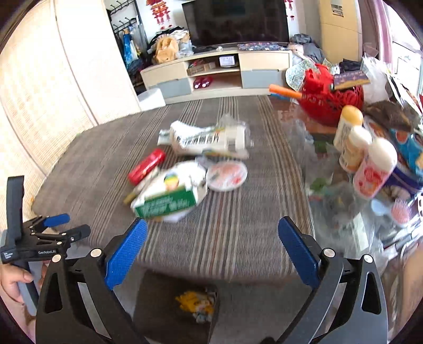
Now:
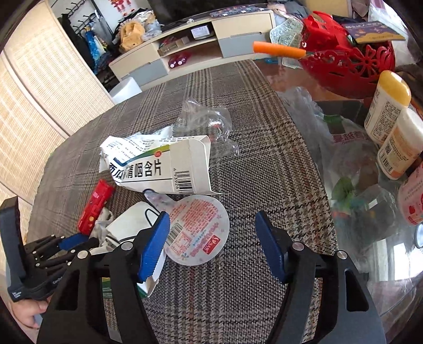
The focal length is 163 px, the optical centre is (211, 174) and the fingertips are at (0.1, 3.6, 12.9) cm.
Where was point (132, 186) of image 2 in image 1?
[193, 150]
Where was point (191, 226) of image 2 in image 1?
[225, 173]
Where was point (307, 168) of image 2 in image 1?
[290, 157]
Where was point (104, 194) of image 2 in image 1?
[161, 157]
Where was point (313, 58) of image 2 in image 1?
[303, 99]
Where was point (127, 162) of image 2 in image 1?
[193, 136]
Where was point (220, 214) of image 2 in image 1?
[242, 169]
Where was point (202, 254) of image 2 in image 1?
[231, 185]
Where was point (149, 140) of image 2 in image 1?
[201, 130]
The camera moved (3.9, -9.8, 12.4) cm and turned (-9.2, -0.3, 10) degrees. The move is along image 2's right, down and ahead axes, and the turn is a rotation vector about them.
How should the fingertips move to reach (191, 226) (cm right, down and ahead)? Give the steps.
Match in image 1: (225, 173)
Lens distortion: small
Without the rotation = (225, 173) rotated by (9.2, 0.3, -10) degrees = (223, 144)
Shift in y = 144 - 226 = -82 px
Pixels from centre = 144 - 174 = -30 px
Depth = (focal length · move down - pixels from centre · move ahead) / shift = (163 · (-9.8) - (-30) · 12.4) / (-82) = (-1597.4 - (-372)) / (-82) = -1225.4 / (-82) = 14.9 cm
Right of the camera ≈ -1.9 cm
Down from the camera ≈ 5.0 cm
From the fingertips = (right, down, depth) - fingertips = (-1.9, 5.0, 14.9) - (0.1, 3.6, 12.9) = (-2.0, 1.4, 2.0) cm
Would closing now pinch that exact spot? no
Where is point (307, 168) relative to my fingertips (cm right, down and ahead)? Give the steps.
Match in image 1: (290, 157)
Lens distortion: too large to triangulate
Depth ≈ 15.2 cm
Right of the camera ≈ 10.3 cm
Down from the camera ≈ -0.6 cm
From the fingertips = (right, down, depth) - fingertips = (10.3, -0.6, 15.2) - (0.1, 3.6, 12.9) = (10.2, -4.2, 2.3) cm
Would closing now pinch that exact spot? no
